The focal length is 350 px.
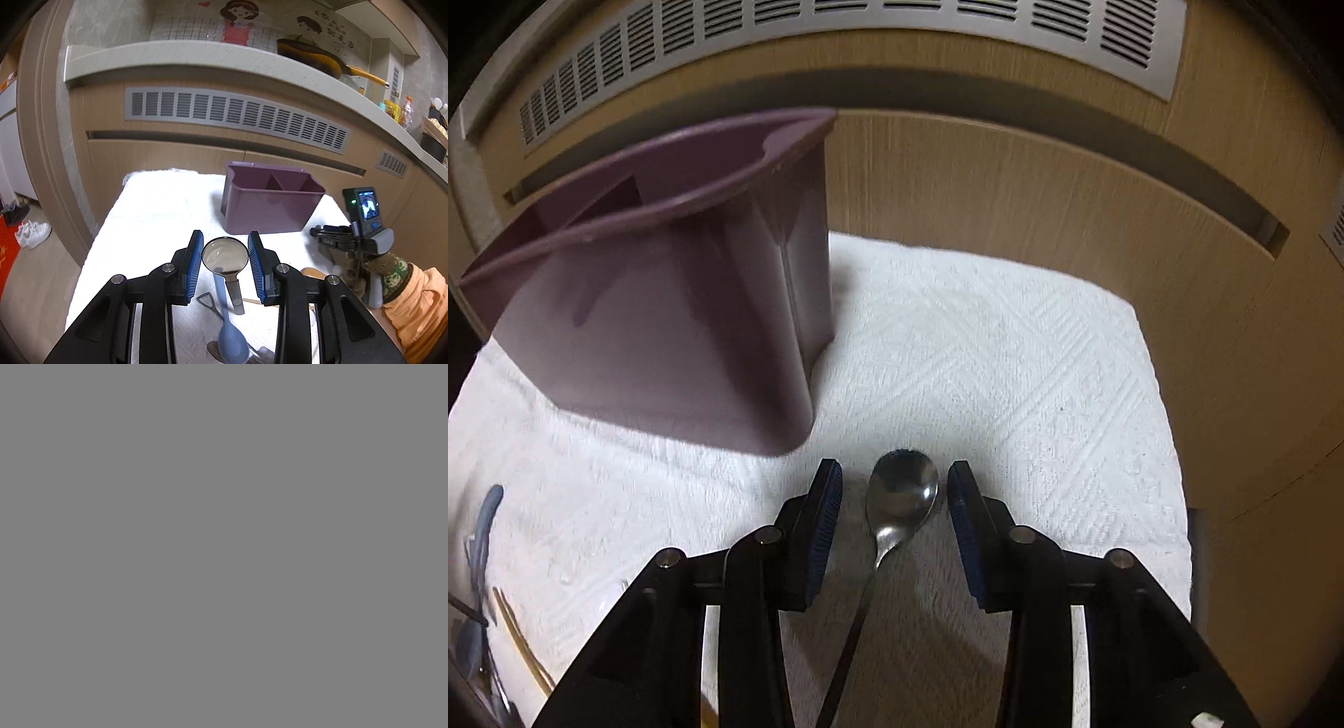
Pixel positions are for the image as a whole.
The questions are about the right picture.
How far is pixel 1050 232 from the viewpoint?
0.616ft

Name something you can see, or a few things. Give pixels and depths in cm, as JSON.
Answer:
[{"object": "towel", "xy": [1008, 364], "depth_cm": 15.9}, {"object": "steel spoon", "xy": [903, 494], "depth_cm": 11.3}]

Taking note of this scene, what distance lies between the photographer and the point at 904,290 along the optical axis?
187 millimetres

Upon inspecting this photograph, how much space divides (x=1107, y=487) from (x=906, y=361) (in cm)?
10.7

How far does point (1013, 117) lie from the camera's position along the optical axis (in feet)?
0.468

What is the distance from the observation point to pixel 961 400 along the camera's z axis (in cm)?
14.7

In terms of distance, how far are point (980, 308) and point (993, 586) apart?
14.5 cm

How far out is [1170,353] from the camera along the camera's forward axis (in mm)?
230

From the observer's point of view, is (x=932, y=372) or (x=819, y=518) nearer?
(x=819, y=518)

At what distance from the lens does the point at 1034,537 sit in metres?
0.077

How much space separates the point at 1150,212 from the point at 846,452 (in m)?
0.223

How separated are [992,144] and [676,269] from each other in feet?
0.580

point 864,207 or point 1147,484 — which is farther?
point 864,207

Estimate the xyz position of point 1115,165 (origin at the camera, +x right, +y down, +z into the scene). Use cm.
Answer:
(12.7, -12.4, 14.0)

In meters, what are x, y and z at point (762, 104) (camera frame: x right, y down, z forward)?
(-0.083, -0.173, 0.154)

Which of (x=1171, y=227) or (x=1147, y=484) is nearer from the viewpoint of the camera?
(x=1147, y=484)

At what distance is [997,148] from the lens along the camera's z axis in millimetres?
155

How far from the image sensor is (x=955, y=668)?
8.3cm
